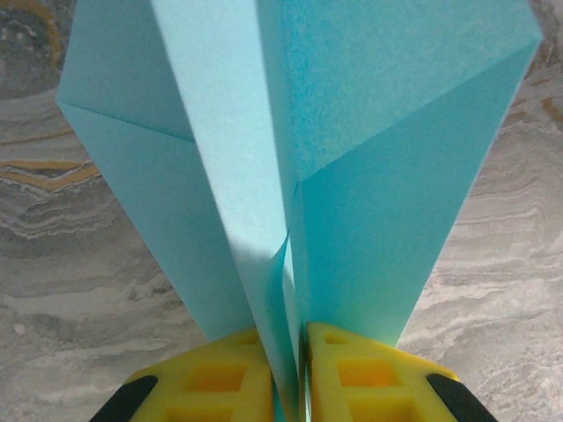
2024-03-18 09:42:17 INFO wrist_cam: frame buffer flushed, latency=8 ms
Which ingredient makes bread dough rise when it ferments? Yeast
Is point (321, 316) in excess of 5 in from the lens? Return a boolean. False
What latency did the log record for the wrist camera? The log recorded a latency of 8 ms.
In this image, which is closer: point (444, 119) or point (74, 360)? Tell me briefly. Closer: point (444, 119)
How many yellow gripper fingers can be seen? There are two yellow gripper fingers.
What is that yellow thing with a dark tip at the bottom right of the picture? A gripper finger
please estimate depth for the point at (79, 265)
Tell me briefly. I'd say 3 in.
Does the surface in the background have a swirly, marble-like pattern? Yes, it has wavy bands like marble.
